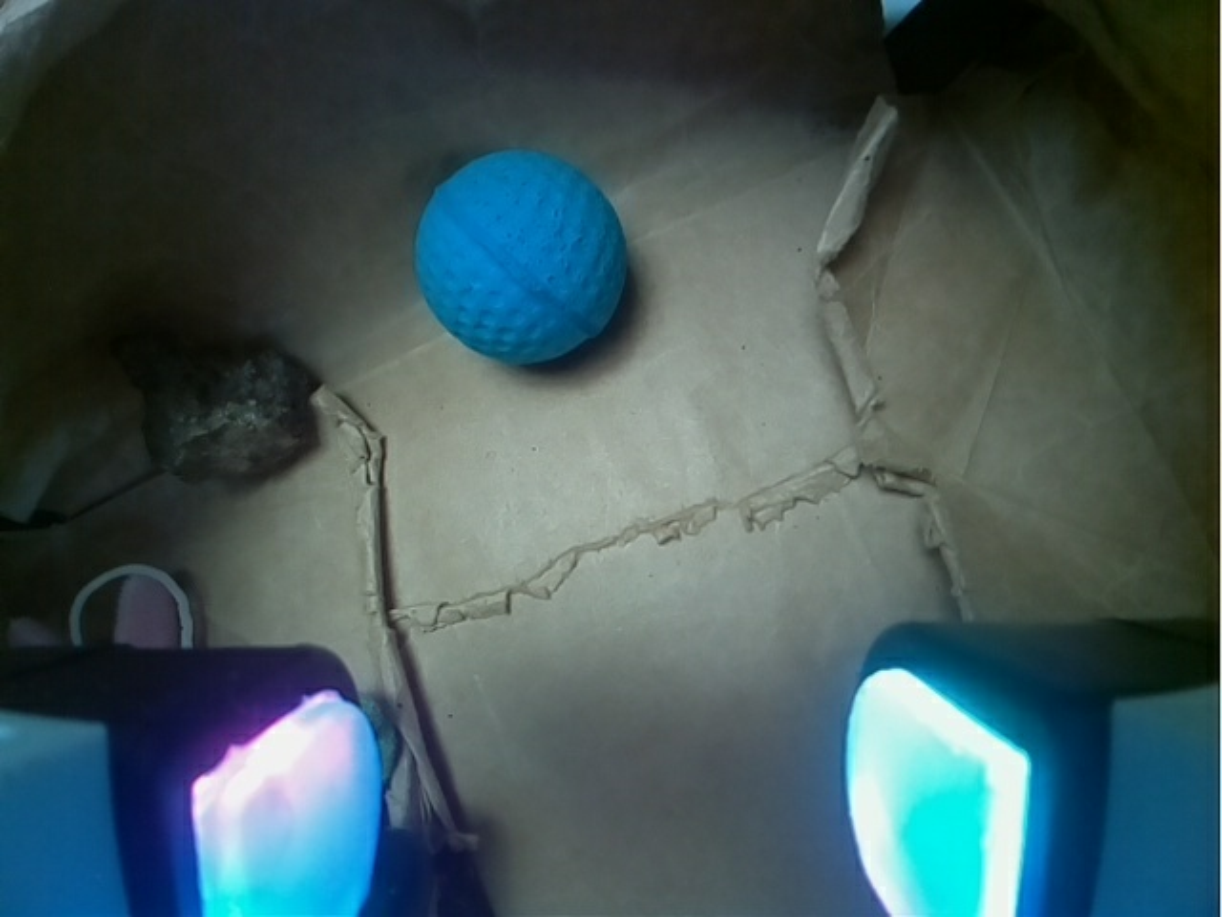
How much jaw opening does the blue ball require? Maybe 4 centimetres.
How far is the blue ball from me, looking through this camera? Looks like 11 centimetres.
